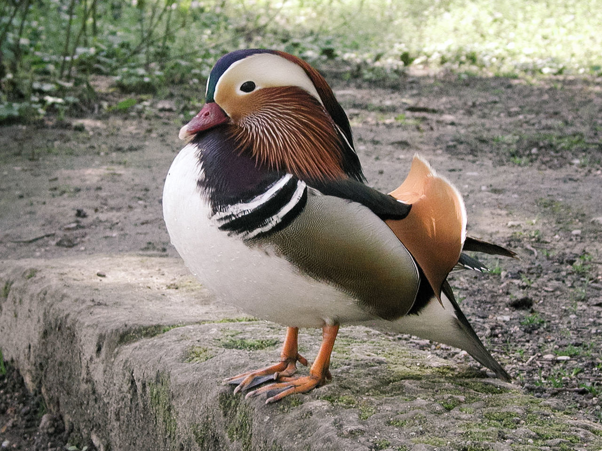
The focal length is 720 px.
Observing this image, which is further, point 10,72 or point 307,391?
point 10,72

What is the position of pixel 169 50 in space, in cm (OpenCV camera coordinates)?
(-138, -185, 756)

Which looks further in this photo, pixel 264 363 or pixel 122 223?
pixel 122 223

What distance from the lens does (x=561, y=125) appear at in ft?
19.9

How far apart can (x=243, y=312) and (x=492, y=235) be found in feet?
5.59

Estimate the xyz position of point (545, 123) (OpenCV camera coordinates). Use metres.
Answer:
(2.09, -0.87, 6.15)

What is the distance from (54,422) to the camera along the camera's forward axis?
8.97ft

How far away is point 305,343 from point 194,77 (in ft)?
18.3

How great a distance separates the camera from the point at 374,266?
174 cm

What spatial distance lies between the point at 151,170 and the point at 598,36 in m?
6.82

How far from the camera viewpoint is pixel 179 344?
2.20 metres

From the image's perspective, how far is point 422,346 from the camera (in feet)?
9.16

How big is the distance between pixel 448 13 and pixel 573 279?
8052 millimetres

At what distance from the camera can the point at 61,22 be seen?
7.35 m

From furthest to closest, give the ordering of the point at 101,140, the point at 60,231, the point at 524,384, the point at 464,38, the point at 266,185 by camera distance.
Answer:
the point at 464,38
the point at 101,140
the point at 60,231
the point at 524,384
the point at 266,185

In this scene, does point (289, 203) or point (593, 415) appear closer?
point (289, 203)

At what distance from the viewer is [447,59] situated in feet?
28.2

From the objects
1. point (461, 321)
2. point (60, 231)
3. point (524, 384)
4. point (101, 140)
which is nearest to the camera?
point (461, 321)

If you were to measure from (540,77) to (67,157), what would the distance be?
17.0 ft

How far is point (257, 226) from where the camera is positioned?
1644 millimetres

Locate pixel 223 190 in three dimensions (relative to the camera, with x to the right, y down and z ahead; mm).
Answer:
(-179, -79, 1652)

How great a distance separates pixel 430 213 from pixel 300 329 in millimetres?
922

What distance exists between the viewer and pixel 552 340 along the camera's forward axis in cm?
274
